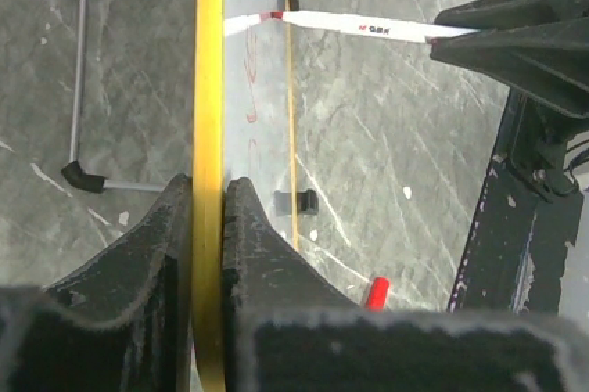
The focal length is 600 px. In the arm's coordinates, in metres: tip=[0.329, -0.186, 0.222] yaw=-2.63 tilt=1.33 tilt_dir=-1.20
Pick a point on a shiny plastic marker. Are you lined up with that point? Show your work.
Shiny plastic marker: at (349, 24)
Where the gripper would land if it went straight down: (35, 286)
Error right in the picture ≈ 0.105 m
Error up in the picture ≈ 0.118 m
Picture right, in the arm's axes = (cos(yaw), sin(yaw)) = (cos(-2.63), sin(-2.63)) = (-0.872, -0.490)
Picture up, in the arm's axes = (-sin(yaw), cos(yaw)) = (0.490, -0.872)
Move = error right × picture right + error up × picture up = 0.105 × (-0.872, -0.490) + 0.118 × (0.490, -0.872) = (-0.034, -0.154) m
Target = tip + move = (0.329, -0.186) + (-0.034, -0.154) = (0.295, -0.340) m
Length of the move = √((-0.034)² + (-0.154)²) = 0.158 m
Lined up (within 0.02 m)? 0.158 ≥ 0.02, so no
